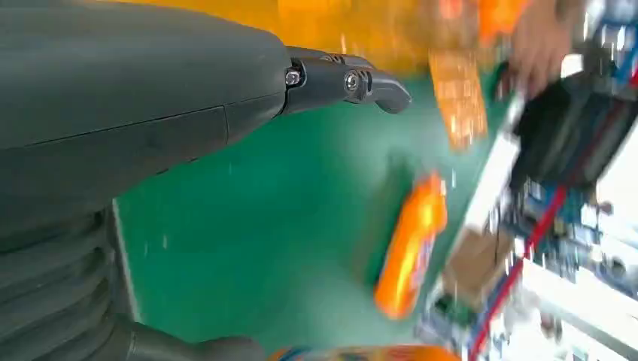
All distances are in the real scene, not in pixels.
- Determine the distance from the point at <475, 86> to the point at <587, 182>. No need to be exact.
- Roughly 1.29 m in a straight line.
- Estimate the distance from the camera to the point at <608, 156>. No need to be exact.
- 1.29 m from the camera.
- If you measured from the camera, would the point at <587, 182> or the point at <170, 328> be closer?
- I'd say the point at <170, 328>.
